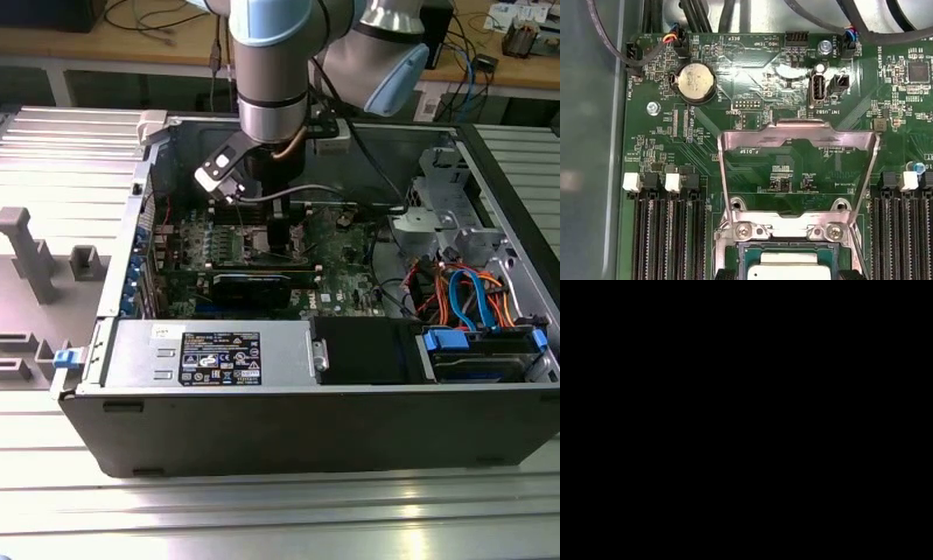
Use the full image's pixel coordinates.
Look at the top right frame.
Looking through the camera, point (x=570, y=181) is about 0.135 meters away.
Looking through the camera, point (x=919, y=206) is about 0.157 meters away.
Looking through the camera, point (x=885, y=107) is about 0.170 meters away.
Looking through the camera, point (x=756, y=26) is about 0.194 meters away.
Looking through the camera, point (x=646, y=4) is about 0.200 meters away.
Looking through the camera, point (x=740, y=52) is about 0.179 meters away.
